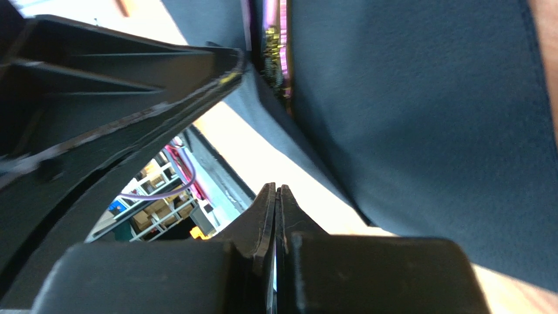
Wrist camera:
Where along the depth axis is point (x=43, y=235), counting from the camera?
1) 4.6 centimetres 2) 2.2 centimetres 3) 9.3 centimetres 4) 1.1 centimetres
3
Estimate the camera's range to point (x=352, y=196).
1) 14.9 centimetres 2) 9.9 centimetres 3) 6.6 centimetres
1
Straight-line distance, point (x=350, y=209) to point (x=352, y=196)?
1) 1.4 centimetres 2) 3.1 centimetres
1
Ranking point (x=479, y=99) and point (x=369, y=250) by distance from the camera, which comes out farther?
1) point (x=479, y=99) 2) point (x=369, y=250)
1
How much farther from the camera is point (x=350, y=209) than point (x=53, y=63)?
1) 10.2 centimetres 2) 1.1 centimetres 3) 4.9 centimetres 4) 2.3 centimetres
3
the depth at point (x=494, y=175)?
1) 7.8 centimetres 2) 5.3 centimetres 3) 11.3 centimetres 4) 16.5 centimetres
1
